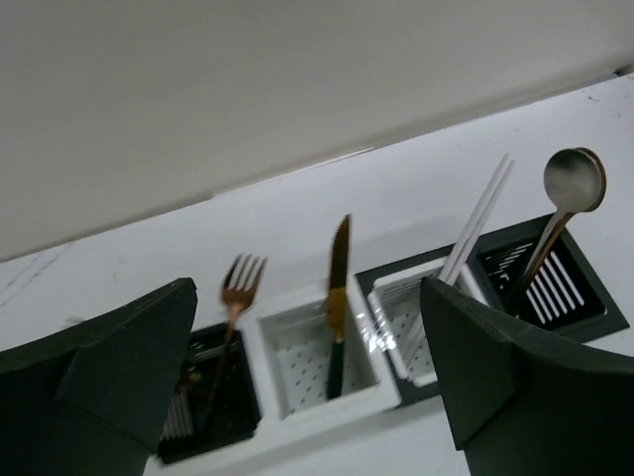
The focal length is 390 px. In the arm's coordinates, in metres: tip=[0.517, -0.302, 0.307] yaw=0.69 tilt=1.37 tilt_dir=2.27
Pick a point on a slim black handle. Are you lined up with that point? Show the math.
Slim black handle: at (335, 371)
Spot straight below the gripper: (317, 382)
Error right in the picture ≈ 0.016 m
Error up in the picture ≈ 0.004 m
Picture right, in the arm's axes = (cos(yaw), sin(yaw)) = (cos(0.69), sin(0.69)) = (0.771, 0.637)
Picture up, in the arm's axes = (-sin(yaw), cos(yaw)) = (-0.637, 0.771)
Move = error right · picture right + error up · picture up = 0.016 · (0.771, 0.637) + 0.004 · (-0.637, 0.771) = (0.010, 0.013) m
Target = tip + move = (0.517, -0.302) + (0.010, 0.013) = (0.527, -0.289) m
Length of the move = √(0.010² + 0.013²) = 0.016 m
Lined up (within 0.02 m)? 0.016 < 0.02, so yes
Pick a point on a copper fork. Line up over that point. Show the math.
Copper fork: at (239, 292)
Spot straight below the gripper: (317, 382)
Error right in the picture ≈ -0.056 m
Error up in the picture ≈ 0.046 m
Picture right, in the arm's axes = (cos(yaw), sin(yaw)) = (cos(0.69), sin(0.69)) = (0.771, 0.637)
Picture up, in the arm's axes = (-sin(yaw), cos(yaw)) = (-0.637, 0.771)
Move = error right · picture right + error up · picture up = -0.056 · (0.771, 0.637) + 0.046 · (-0.637, 0.771) = (-0.072, 0.000) m
Target = tip + move = (0.517, -0.302) + (-0.072, 0.000) = (0.445, -0.302) m
Length of the move = √((-0.072)² + 0.000²) = 0.072 m
Lined up before moving (within 0.02 m)? 0.072 ≥ 0.02, so no
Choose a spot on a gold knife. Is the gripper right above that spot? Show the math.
Gold knife: at (338, 301)
Spot straight below the gripper: (317, 382)
Error right in the picture ≈ 0.018 m
Error up in the picture ≈ 0.045 m
Picture right, in the arm's axes = (cos(yaw), sin(yaw)) = (cos(0.69), sin(0.69)) = (0.771, 0.637)
Picture up, in the arm's axes = (-sin(yaw), cos(yaw)) = (-0.637, 0.771)
Move = error right · picture right + error up · picture up = 0.018 · (0.771, 0.637) + 0.045 · (-0.637, 0.771) = (-0.015, 0.046) m
Target = tip + move = (0.517, -0.302) + (-0.015, 0.046) = (0.502, -0.256) m
Length of the move = √((-0.015)² + 0.046²) = 0.048 m
Lined up (within 0.02 m)? 0.048 ≥ 0.02, so no
